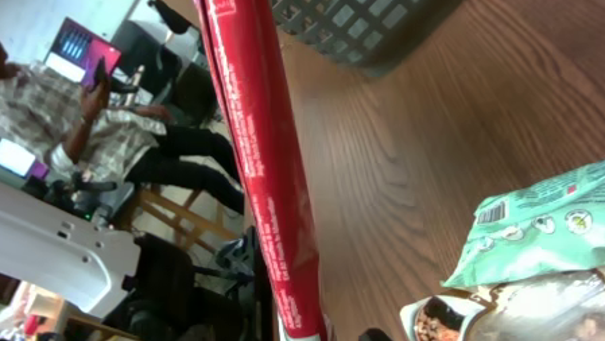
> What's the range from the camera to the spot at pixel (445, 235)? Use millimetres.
Roughly 346 mm from the viewpoint.
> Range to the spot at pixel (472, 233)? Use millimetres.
Its depth is about 296 mm.
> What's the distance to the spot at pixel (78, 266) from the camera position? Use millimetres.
Maybe 344 mm.
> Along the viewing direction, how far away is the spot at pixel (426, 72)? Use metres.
Somewhere near 0.476 m.
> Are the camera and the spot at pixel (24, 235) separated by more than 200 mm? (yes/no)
Yes.
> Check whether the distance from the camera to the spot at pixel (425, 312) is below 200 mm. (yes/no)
No.
